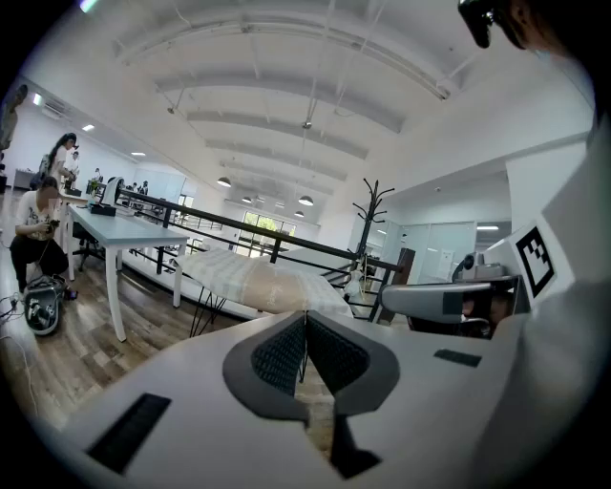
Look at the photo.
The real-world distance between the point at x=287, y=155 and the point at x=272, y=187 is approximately 2.20 meters.
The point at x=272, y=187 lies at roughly 6.41 meters from the camera.
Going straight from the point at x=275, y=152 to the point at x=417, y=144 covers 4.23 meters.
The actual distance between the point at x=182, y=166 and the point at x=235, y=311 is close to 5.14 meters.
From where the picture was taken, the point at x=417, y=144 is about 1.59 meters away.
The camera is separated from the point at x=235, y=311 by 1.37 meters.
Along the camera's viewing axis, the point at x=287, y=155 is 4.46 meters out.
